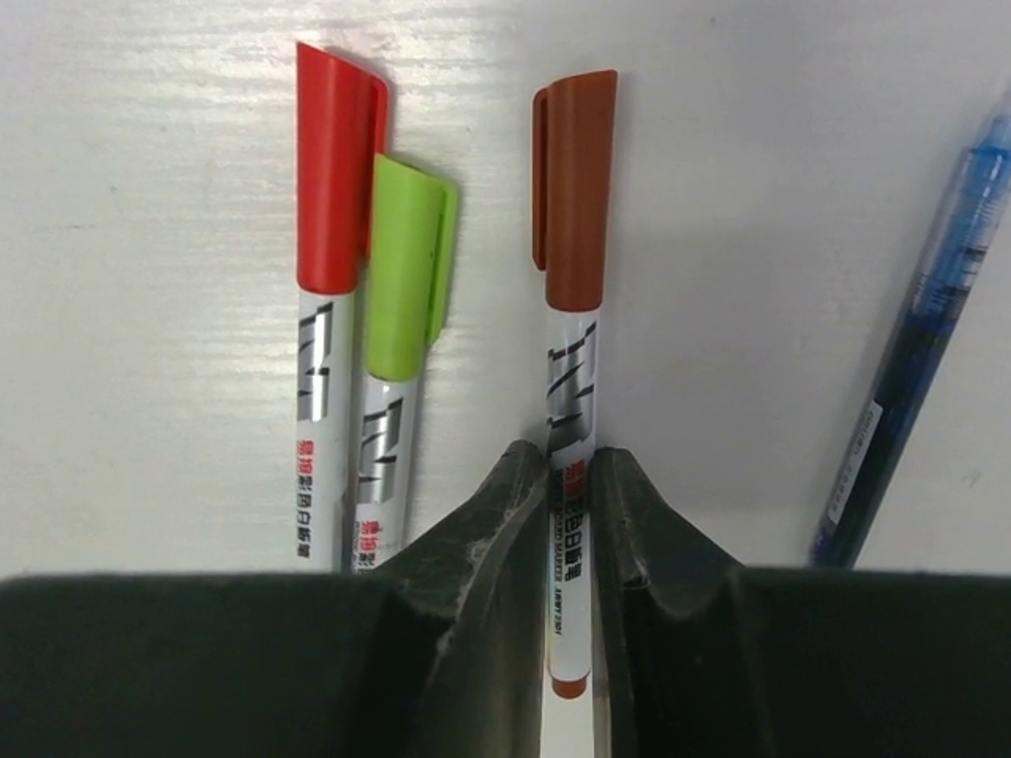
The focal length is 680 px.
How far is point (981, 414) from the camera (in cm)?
15.2
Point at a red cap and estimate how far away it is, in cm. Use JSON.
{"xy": [343, 93], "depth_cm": 11.3}
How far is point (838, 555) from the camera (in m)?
0.158
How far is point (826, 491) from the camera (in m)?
0.158
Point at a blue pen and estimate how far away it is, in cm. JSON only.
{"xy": [970, 213], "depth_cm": 12.8}
